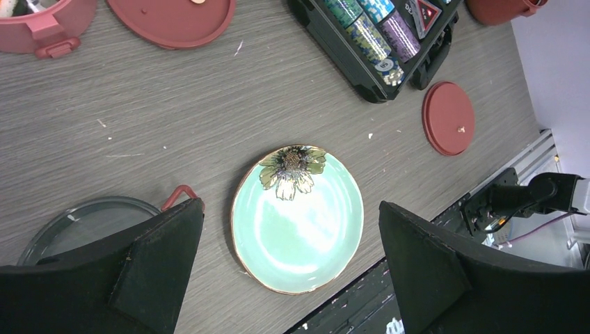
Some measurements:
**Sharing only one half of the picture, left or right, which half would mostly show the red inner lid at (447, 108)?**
Right.

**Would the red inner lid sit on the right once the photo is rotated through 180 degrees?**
No.

